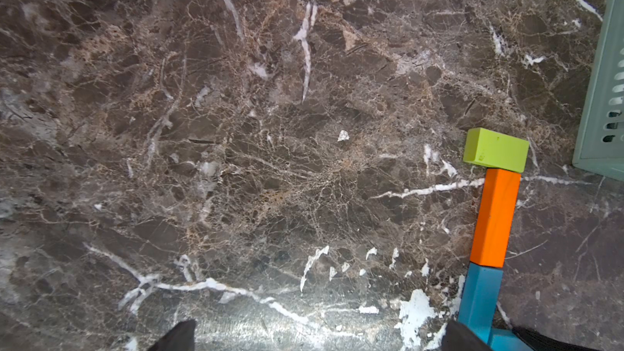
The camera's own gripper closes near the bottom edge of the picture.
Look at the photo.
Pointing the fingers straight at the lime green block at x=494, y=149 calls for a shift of 16.6 cm to the right and 1.0 cm up.
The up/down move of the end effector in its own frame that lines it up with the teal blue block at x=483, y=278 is 9.9 cm down.
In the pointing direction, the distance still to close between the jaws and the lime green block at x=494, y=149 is 17.4 cm.
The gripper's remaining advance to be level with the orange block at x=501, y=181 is 16.5 cm.
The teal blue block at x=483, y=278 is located 22.9 cm from the end effector's fingertips.
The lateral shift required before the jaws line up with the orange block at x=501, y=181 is 17.6 cm to the right.
